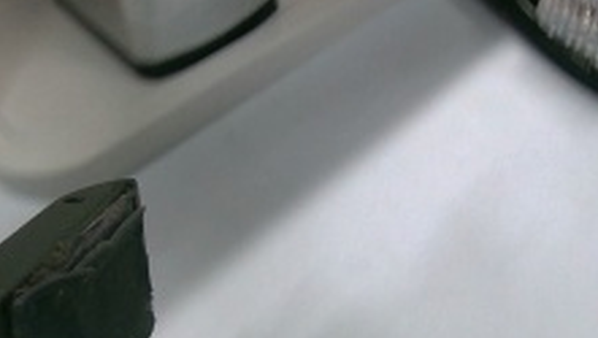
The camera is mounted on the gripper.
Operator: Guess how far the surface at x=9, y=169 is from the lens.
Robot: about 0.154m
Operator: What's the distance to the surface at x=188, y=79 from the camera position?
Robot: about 0.171m
Operator: For the log: distance between the surface at x=591, y=306 and the surface at x=369, y=90?
Robot: about 0.088m
Operator: How far is the surface at x=198, y=55 located from the surface at x=504, y=325?
Robot: about 0.111m
